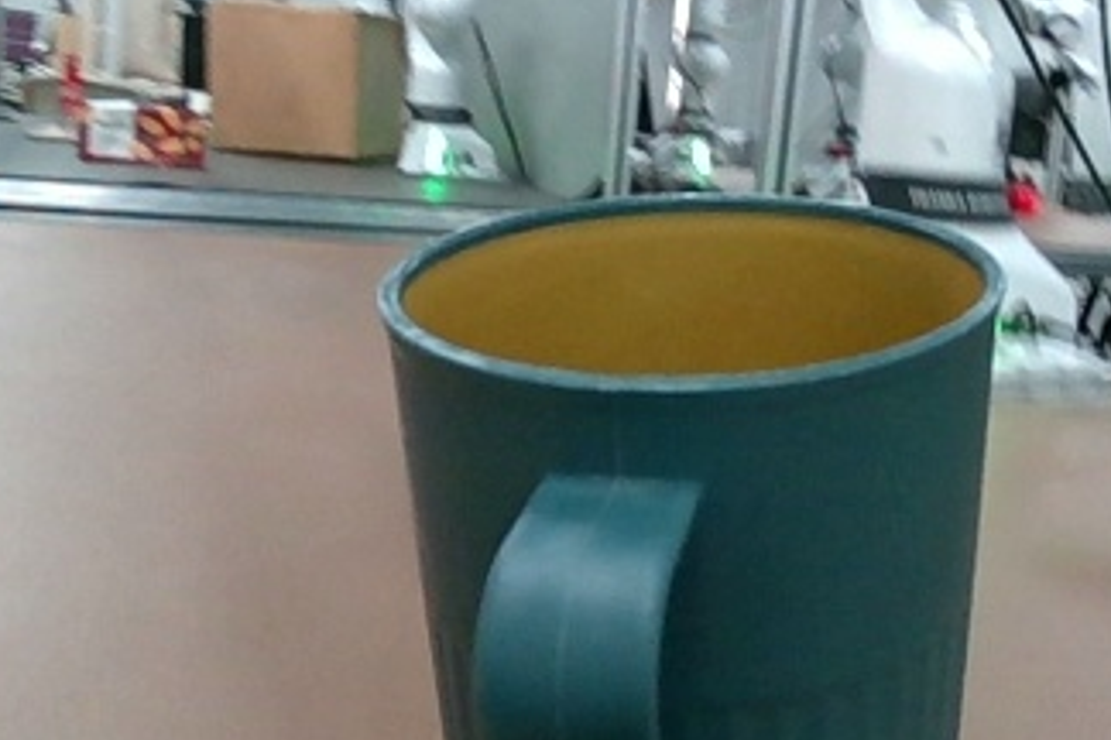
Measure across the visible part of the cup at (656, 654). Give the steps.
Actual size ~ 6.8 cm
Opposite edges: (437, 687), (969, 609)
Size in pixels = sqrt((969 - 437)**2 + (687 - 609)**2) = 538 px
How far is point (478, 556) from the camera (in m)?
0.148
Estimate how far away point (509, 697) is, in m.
0.119
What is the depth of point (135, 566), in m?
0.479
